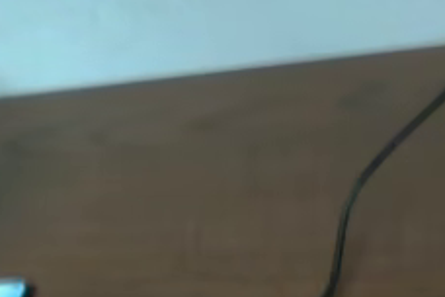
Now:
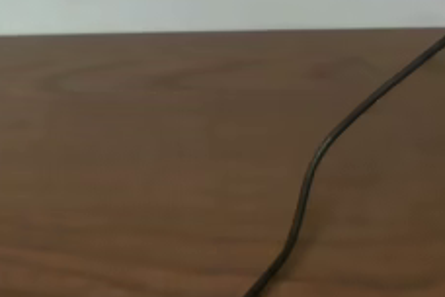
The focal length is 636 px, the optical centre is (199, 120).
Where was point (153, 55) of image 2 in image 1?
[189, 99]
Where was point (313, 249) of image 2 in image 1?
[355, 281]
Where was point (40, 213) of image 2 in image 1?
[106, 268]
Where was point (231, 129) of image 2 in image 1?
[269, 169]
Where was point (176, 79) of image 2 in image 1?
[213, 121]
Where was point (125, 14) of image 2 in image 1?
[159, 61]
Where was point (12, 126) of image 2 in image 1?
[69, 183]
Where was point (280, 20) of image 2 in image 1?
[304, 52]
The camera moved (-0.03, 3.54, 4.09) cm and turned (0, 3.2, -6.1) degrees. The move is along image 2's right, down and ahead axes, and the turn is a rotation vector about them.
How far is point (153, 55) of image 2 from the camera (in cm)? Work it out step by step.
In image 1: (189, 99)
Lens distortion: small
Corrected for the turn = (189, 99) rotated by (0, -3.2, 6.1) degrees = (156, 96)
Parallax in y = 96 − 55 = 41 px
Pixels from centre = 96 − 120 = -24 px
Depth = (focal length × move down − pixels from centre × move ahead) ÷ parallax = (636 × 3.54 − (-24) × 4.09) ÷ 41 = (2251.44 − (-98.16)) ÷ 41 = 2349.6 ÷ 41 = 57.3 cm
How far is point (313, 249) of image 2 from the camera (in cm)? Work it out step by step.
In image 1: (355, 281)
Lens distortion: small
Corrected for the turn = (355, 281) rotated by (0, -3.2, 6.1) degrees = (300, 293)
Parallax in y = 293 − 249 = 44 px
Pixels from centre = 293 − 120 = 173 px
Depth = (focal length × move down − pixels from centre × move ahead) ÷ parallax = (636 × 3.54 − 173 × 4.09) ÷ 44 = (2251.44 − 707.57) ÷ 44 = 1543.87 ÷ 44 = 35.1 cm
